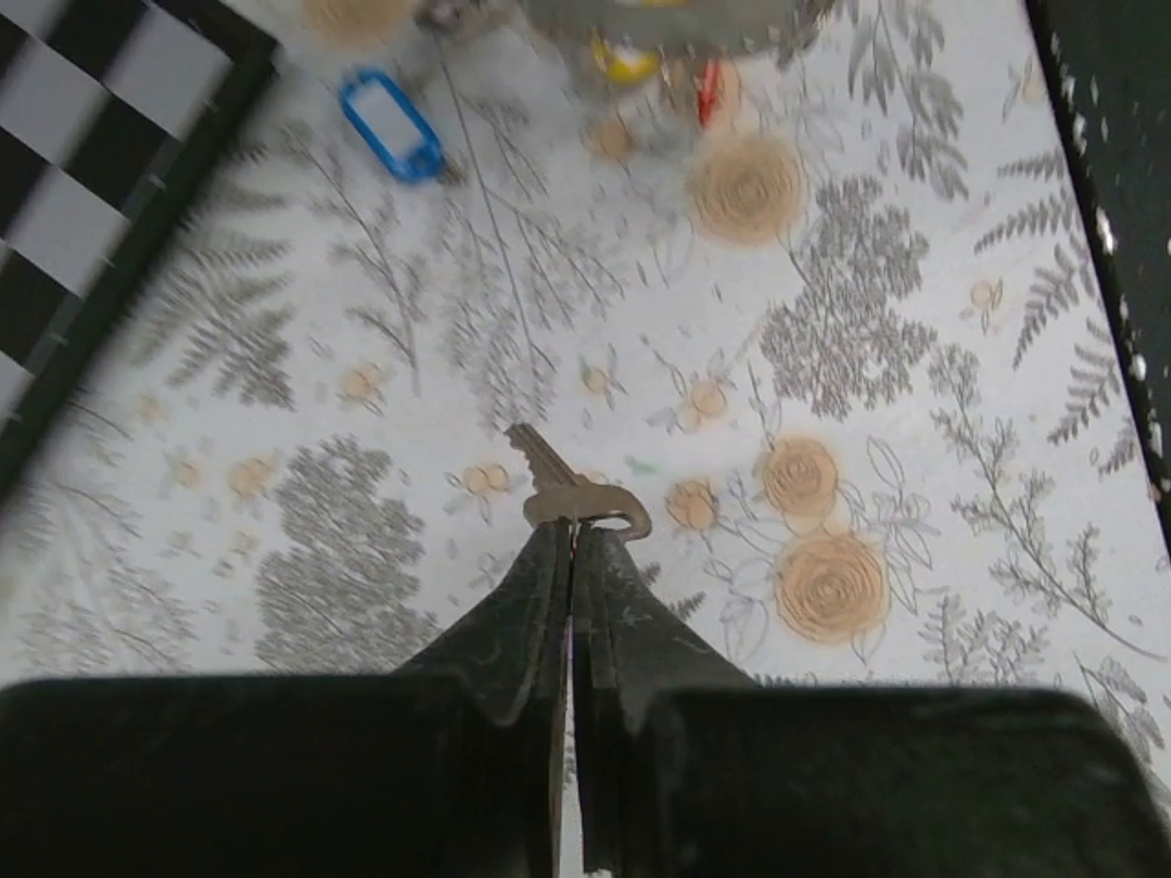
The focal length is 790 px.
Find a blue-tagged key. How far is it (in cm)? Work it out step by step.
Position in the image: (383, 114)
Edges: (353, 75), (432, 178)
Apparent size = √((432 - 353)² + (178 - 75)²) = 130 px
Physical size ≈ 4.9 cm
Depth = focal length × physical size / apparent size = 790 × 4.9 / 130 = 29.8 cm
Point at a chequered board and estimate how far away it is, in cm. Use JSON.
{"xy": [11, 110], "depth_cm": 30.0}
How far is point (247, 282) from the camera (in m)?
0.31
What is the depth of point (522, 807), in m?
0.05
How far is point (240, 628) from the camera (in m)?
0.31
